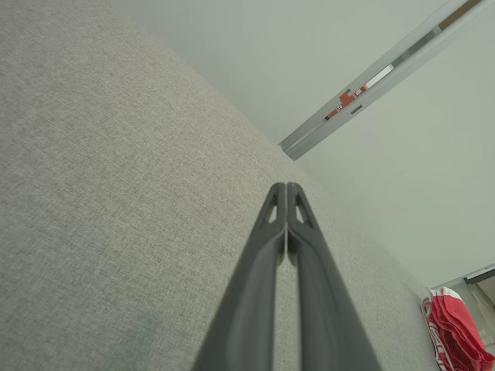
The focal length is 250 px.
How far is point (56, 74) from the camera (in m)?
0.20
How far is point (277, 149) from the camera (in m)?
0.45
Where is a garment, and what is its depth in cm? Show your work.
Pixel: (456, 329)
Endpoints: (433, 345), (475, 322)
Span in pixels = √((475 − 433)² + (345 − 322)²) = 48 px
Actual span ≈ 8.8 cm
Depth = focal length × actual span / span in pixels = 250 × 8.8 / 48 = 45.8 cm
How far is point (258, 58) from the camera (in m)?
0.66
